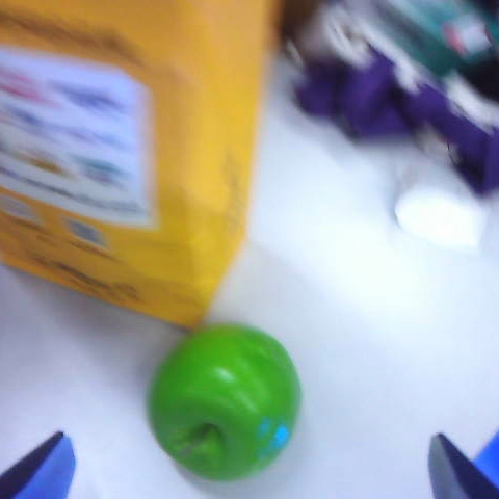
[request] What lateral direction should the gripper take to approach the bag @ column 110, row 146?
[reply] left
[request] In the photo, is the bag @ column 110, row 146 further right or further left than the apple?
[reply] left
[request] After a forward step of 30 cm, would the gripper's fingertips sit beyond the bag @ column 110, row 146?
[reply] yep
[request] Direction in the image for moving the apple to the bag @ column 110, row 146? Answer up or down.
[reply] up
